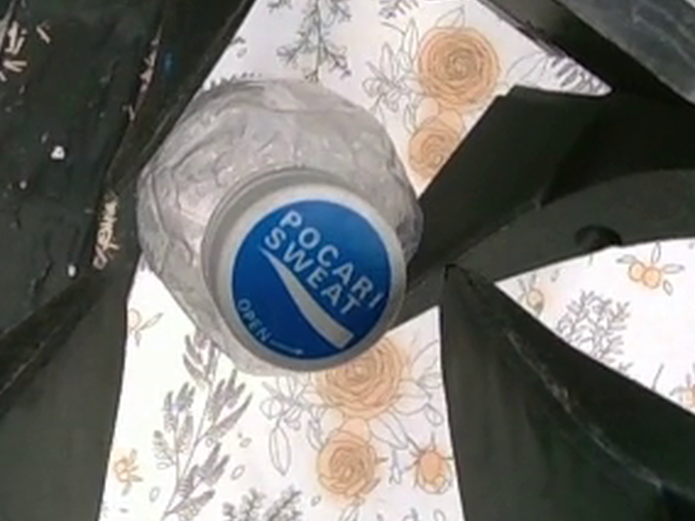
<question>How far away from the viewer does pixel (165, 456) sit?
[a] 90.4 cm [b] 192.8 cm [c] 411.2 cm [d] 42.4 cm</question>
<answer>[d]</answer>
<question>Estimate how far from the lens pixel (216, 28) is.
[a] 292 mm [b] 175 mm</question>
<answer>[b]</answer>
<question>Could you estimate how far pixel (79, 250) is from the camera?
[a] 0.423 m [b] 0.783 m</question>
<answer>[a]</answer>
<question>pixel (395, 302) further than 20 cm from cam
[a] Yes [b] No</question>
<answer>[b]</answer>
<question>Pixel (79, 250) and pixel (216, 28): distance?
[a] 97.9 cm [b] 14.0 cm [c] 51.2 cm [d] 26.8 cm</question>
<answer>[d]</answer>
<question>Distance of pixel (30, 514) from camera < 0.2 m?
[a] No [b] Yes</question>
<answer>[b]</answer>
